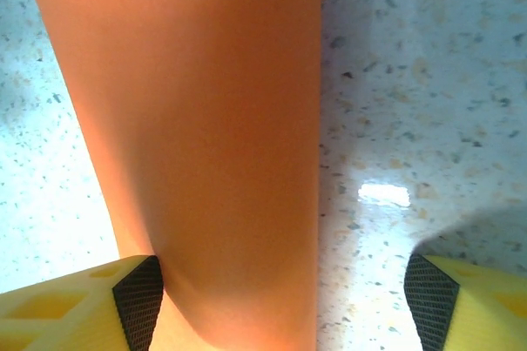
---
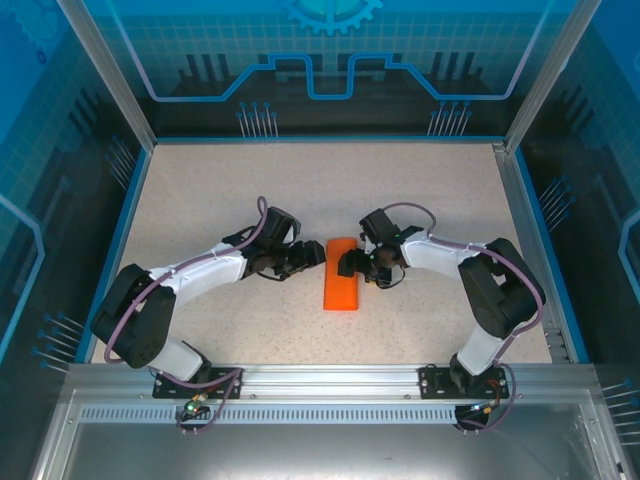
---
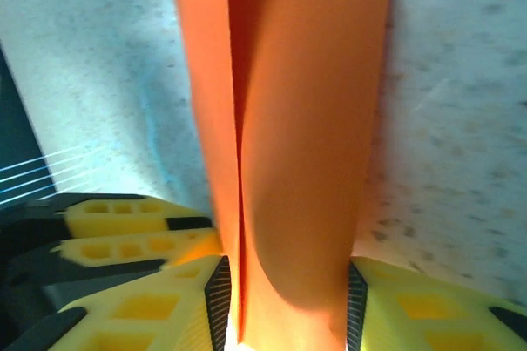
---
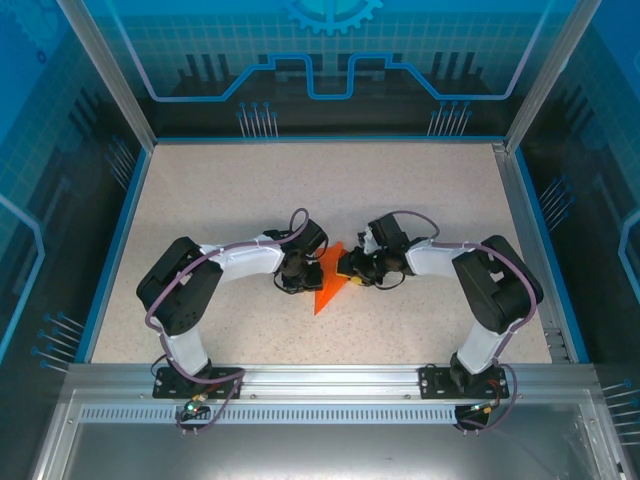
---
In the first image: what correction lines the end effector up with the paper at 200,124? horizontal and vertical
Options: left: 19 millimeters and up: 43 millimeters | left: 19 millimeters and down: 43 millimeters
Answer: left: 19 millimeters and up: 43 millimeters
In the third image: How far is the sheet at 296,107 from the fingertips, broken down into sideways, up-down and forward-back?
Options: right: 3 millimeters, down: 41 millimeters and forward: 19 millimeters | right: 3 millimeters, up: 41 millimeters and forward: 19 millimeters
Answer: right: 3 millimeters, up: 41 millimeters and forward: 19 millimeters
